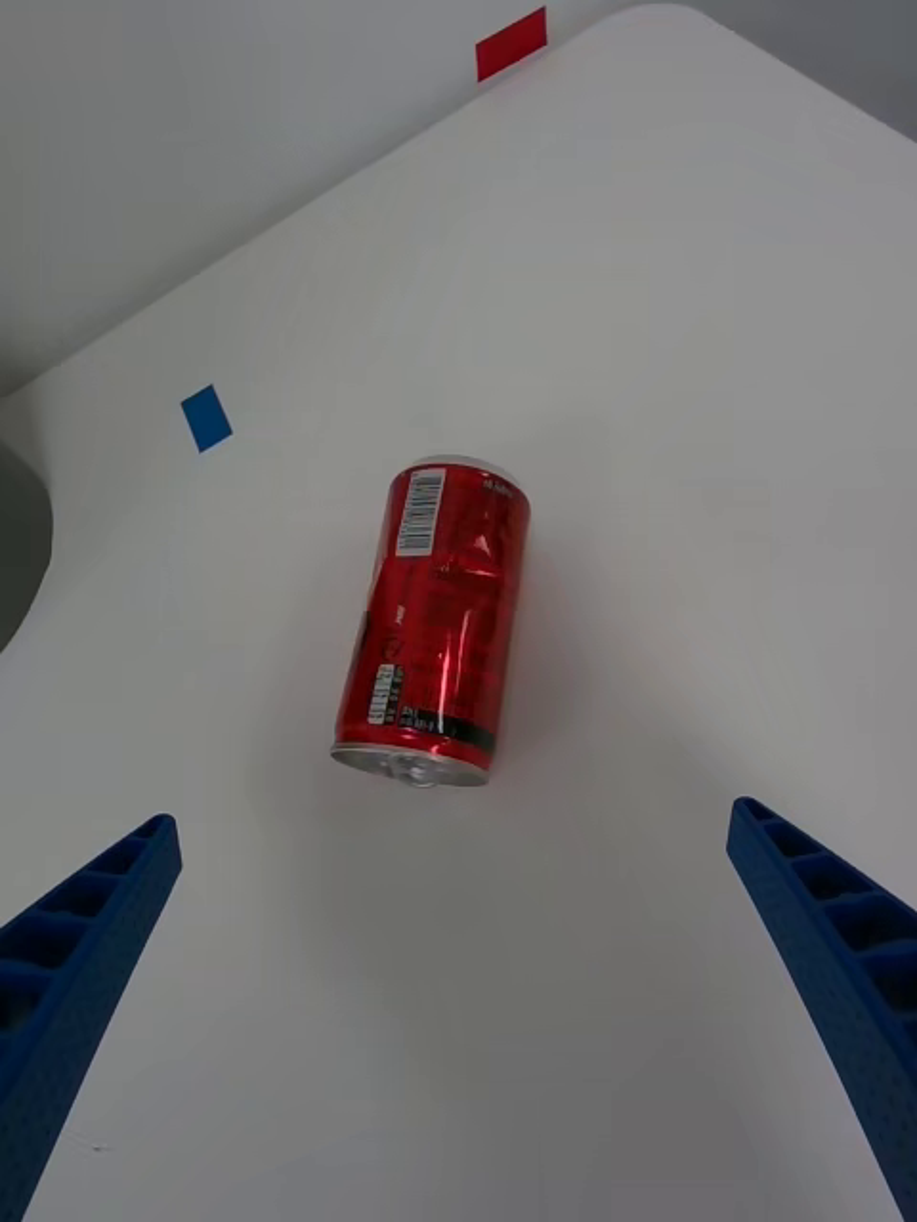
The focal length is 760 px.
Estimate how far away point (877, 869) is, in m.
0.219
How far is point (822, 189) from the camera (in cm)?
32.5
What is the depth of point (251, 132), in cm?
38.2
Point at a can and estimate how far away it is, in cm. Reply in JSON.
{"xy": [430, 621], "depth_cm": 23.4}
